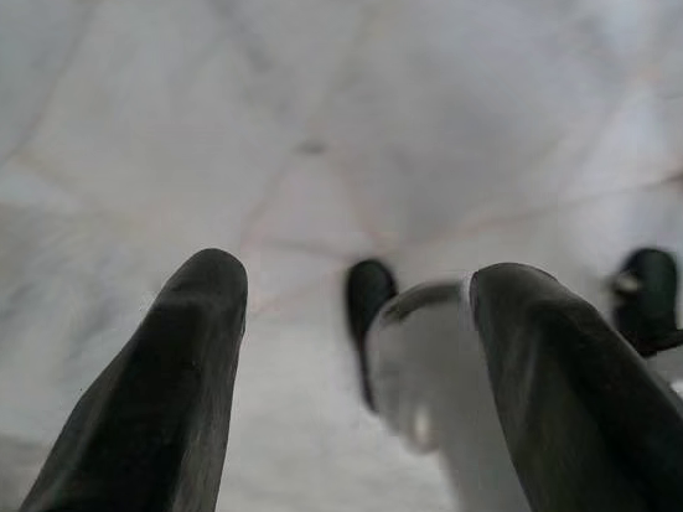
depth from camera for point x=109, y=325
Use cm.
64.8 cm
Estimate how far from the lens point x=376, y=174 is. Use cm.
63.2 cm
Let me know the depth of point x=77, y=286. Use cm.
64.7 cm
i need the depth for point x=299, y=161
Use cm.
63.2 cm
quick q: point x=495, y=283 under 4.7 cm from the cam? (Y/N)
N
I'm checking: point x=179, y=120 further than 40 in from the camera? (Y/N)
N
